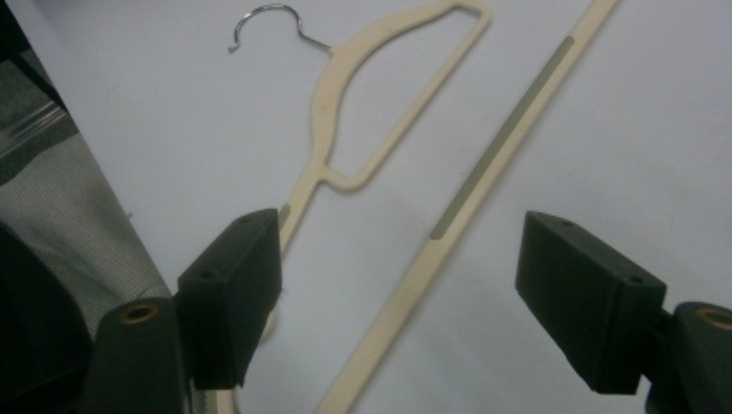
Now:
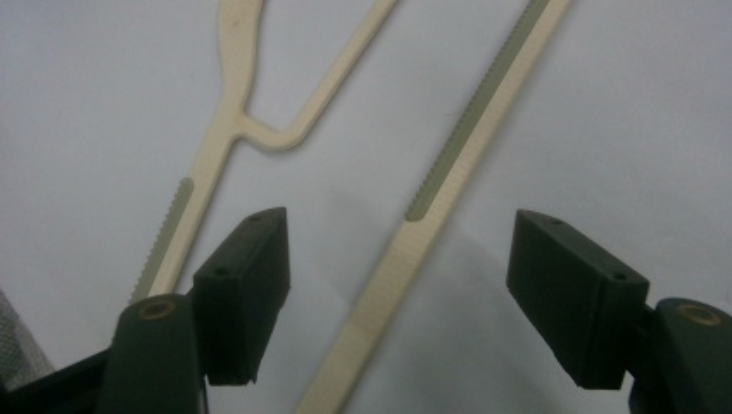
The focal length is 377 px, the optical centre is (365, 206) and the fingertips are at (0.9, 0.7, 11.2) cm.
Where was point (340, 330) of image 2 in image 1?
[374, 323]
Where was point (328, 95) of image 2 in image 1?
[383, 156]
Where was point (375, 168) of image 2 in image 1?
[412, 204]
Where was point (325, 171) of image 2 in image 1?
[377, 206]
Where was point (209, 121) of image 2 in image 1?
[301, 170]
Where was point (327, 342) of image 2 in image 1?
[362, 333]
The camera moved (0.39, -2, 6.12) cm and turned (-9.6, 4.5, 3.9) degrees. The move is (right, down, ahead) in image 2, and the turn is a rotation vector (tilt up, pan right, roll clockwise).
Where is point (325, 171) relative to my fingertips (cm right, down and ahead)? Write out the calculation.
Match in image 1: (377, 206)
Lens distortion: small
With the camera's turn undone = (377, 206) rotated by (9.6, -4.5, -3.9) degrees = (345, 142)
Disparity in y = 142 - 171 = -29 px
Pixels from centre = 142 - 206 = -64 px
Depth = (focal length · move down - pixels from centre · move ahead) / disparity = (377 · (-2) - (-64) · 6.12) / (-29) = (-754 - (-391.68)) / (-29) = -362.32 / (-29) = 12.5 cm
Right of the camera = (x - centre x) · depth / focal length = (325 - 365) · 12.5 / 377 = -1.3 cm
Down from the camera = (y - centre y) · depth / focal length = (171 - 206) · 12.5 / 377 = -1.2 cm
From the fingertips = (right, down, depth) - fingertips = (-1.3, -1.2, 12.5) - (0.9, 0.7, 11.2) = (-2.2, -1.9, 1.3) cm
Between the fingers? no
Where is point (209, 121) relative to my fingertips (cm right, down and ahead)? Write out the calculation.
Match in image 1: (301, 170)
Lens distortion: small
With the camera's turn undone = (301, 170) rotated by (9.6, -4.5, -3.9) degrees = (263, 109)
Disparity in x = 263 - 209 = 54 px
Pixels from centre = 263 - 365 = -102 px
Depth = (focal length · move right - pixels from centre · move ahead) / disparity = (377 · 0.39 - (-102) · 6.12) / 54 = (147.03 - (-624.24)) / 54 = 771.27 / 54 = 14.3 cm
Right of the camera = (x - centre x) · depth / focal length = (209 - 365) · 14.3 / 377 = -5.9 cm
Down from the camera = (y - centre y) · depth / focal length = (121 - 206) · 14.3 / 377 = -3.2 cm
From the fingertips = (right, down, depth) - fingertips = (-5.9, -3.2, 14.3) - (0.9, 0.7, 11.2) = (-6.8, -3.9, 3.1) cm
Between the fingers? no
